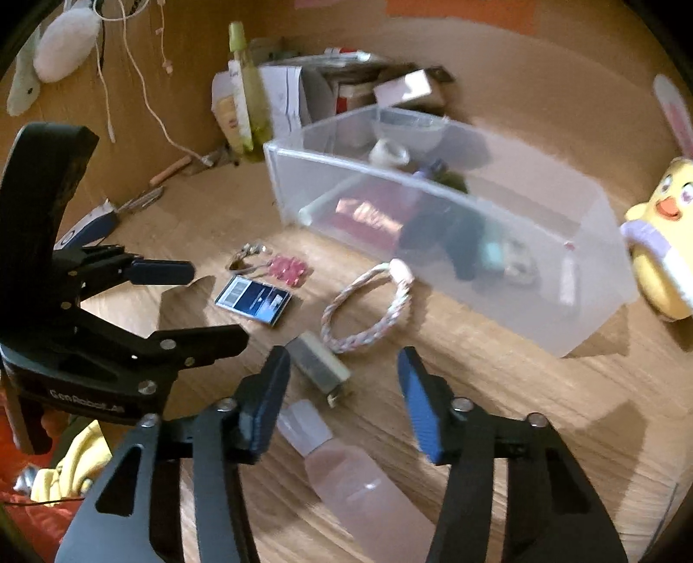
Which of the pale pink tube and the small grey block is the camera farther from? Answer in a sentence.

Comparing the small grey block and the pale pink tube, the more distant object is the small grey block.

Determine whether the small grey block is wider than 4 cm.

No

